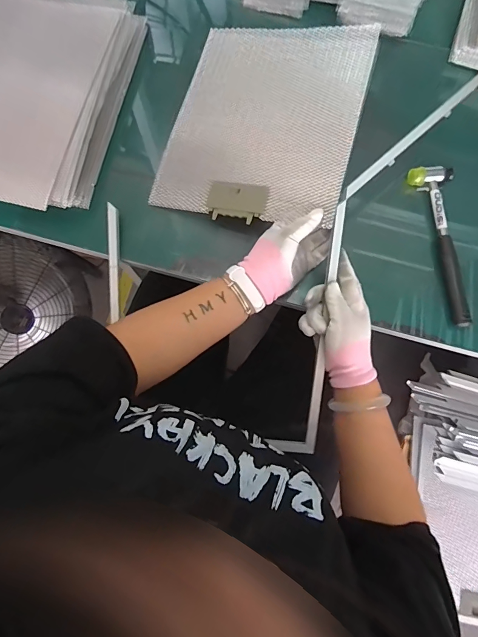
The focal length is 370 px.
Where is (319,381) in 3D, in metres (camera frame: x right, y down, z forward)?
(0.107, 0.084, 0.496)

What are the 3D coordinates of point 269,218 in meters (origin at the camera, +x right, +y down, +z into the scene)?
(0.042, -0.137, 0.511)

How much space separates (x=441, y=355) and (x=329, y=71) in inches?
34.49

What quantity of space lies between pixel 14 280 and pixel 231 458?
0.87 meters

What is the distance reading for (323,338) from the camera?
1.584 feet

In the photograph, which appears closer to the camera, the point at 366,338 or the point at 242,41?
the point at 366,338

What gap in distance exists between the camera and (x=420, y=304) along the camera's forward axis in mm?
1050

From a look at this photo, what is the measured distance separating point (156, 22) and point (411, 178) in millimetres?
873

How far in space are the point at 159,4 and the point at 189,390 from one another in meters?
0.98

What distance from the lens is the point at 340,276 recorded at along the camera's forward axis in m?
0.49

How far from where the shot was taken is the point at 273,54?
569 mm

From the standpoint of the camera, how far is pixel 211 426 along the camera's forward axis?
0.36 meters

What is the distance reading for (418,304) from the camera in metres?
1.06

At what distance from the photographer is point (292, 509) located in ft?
1.04

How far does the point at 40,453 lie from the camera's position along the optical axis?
259 mm

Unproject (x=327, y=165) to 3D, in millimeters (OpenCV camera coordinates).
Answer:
(119, -205, 500)

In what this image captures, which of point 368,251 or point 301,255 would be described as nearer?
point 301,255

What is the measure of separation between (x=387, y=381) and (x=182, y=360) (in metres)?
0.90

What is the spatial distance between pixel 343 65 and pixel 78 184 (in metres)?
0.42

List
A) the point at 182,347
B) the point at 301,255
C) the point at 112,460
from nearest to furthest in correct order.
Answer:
the point at 112,460 → the point at 182,347 → the point at 301,255

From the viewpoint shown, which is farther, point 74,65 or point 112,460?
point 74,65

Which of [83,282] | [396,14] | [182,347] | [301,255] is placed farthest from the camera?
[83,282]

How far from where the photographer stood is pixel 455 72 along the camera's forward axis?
0.65 metres
